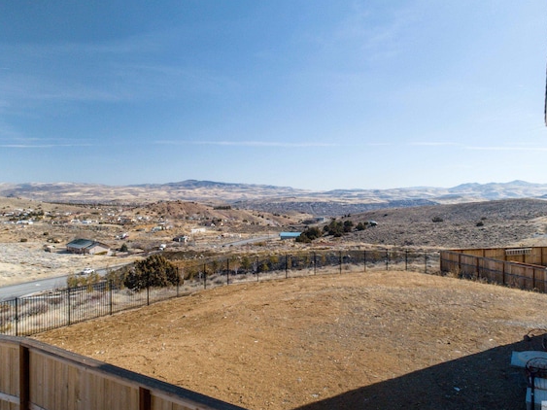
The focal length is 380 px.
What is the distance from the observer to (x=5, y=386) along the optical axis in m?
4.60

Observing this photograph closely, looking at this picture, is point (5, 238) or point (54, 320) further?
point (5, 238)

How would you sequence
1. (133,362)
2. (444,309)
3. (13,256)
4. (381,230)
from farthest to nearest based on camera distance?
1. (381,230)
2. (13,256)
3. (444,309)
4. (133,362)

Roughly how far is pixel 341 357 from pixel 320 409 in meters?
3.06

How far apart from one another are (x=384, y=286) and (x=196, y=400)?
1850 centimetres

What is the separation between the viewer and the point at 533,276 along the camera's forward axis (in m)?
19.6

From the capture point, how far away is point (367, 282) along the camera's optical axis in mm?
21268

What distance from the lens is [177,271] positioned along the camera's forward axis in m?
23.8

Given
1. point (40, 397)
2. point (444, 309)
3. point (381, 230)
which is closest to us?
point (40, 397)

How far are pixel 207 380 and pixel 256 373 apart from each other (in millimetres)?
1284

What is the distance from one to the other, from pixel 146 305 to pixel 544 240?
34.7 m

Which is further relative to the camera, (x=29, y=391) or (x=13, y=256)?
(x=13, y=256)

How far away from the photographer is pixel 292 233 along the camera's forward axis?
228ft

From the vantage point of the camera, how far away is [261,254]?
124ft

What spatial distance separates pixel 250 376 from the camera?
960 centimetres

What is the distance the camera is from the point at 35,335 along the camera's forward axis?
48.4 ft

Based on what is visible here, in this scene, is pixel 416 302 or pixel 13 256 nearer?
pixel 416 302

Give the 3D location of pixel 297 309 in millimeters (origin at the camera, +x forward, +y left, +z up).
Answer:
(16057, -1038, -4464)

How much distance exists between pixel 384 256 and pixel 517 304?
16.4 meters

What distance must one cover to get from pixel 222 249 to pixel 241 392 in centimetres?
4313

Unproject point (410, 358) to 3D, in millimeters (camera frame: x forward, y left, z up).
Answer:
(10551, -3837, -4313)

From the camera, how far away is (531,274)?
64.5 feet

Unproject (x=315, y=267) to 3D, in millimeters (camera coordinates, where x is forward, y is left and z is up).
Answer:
(26716, -2969, -4455)
